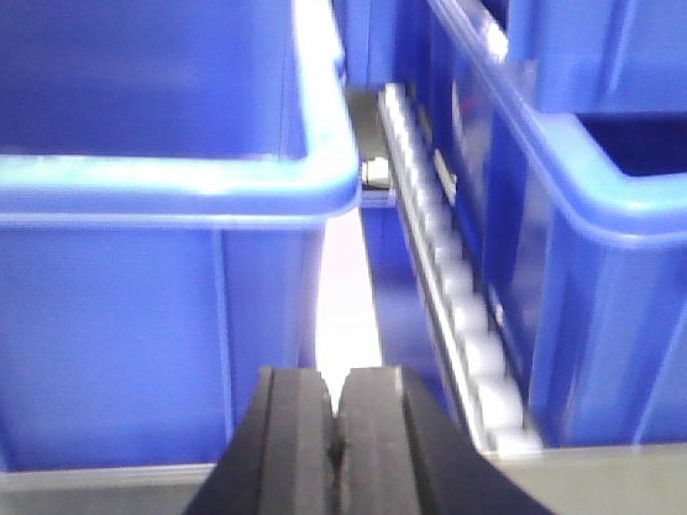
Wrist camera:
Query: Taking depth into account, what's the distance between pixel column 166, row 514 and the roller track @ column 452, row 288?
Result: 9.1 inches
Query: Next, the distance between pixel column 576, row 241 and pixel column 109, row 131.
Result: 16.3 inches
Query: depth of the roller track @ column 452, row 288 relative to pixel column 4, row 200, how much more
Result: 9.7 inches
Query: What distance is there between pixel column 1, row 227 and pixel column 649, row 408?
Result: 10.8 inches
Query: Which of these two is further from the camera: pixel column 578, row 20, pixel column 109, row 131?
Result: Pixel column 109, row 131
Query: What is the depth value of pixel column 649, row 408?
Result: 11.2 inches
